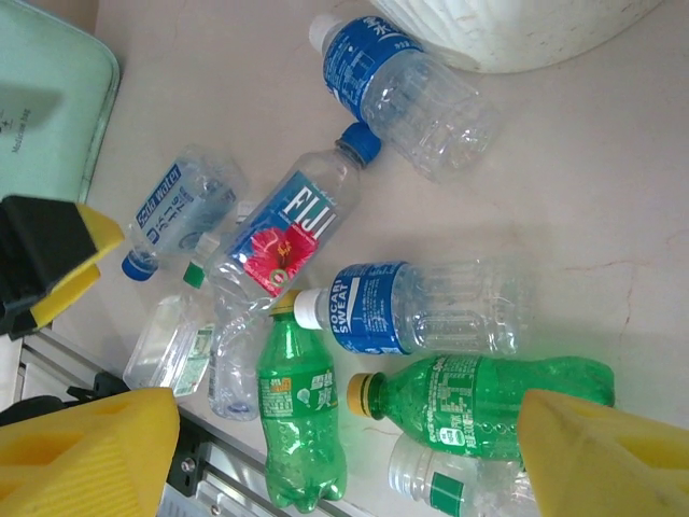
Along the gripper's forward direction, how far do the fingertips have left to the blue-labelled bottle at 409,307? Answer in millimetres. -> roughly 146mm
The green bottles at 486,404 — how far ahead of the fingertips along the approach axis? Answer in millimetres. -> roughly 104mm
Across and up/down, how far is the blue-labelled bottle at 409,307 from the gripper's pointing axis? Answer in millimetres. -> 38mm to the right; 69mm down
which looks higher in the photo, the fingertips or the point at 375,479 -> the fingertips
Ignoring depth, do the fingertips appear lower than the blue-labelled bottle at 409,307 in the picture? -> yes
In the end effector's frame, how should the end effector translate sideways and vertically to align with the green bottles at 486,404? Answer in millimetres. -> 77mm to the right; 105mm down
